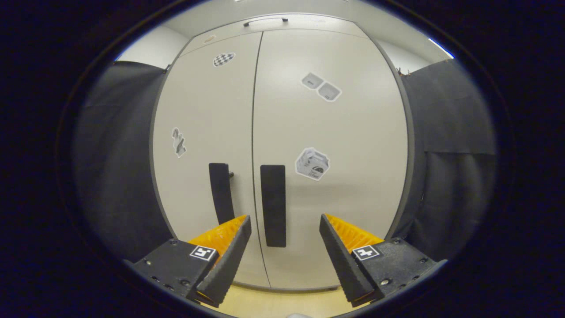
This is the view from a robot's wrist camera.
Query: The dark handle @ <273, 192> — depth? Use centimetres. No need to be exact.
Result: 18
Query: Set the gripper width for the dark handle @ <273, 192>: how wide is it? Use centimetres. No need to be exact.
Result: 3
